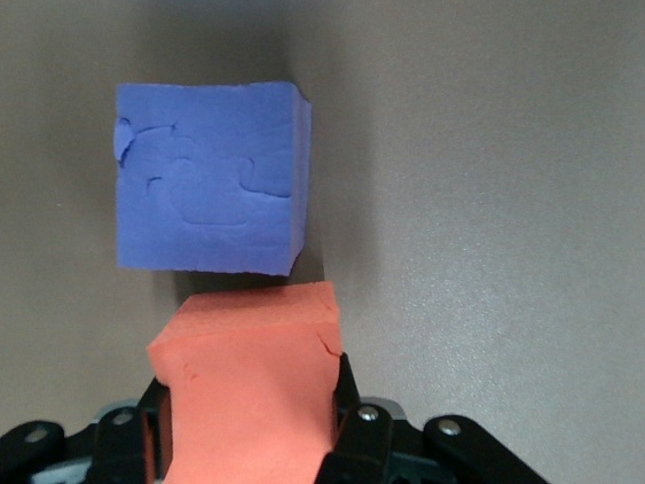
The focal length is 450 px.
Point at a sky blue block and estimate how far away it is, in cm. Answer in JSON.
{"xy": [213, 157], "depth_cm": 14.1}
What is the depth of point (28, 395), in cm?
22.5
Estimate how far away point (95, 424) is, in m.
0.117
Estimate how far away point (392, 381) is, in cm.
20.0
